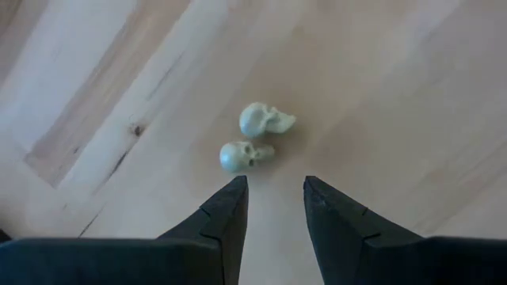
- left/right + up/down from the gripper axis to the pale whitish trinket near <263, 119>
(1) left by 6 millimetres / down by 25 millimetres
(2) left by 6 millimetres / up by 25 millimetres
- (2) left by 6 millimetres / up by 25 millimetres
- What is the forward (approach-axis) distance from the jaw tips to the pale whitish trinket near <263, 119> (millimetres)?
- 20 millimetres
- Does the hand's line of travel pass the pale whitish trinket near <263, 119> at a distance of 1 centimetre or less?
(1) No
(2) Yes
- (1) No
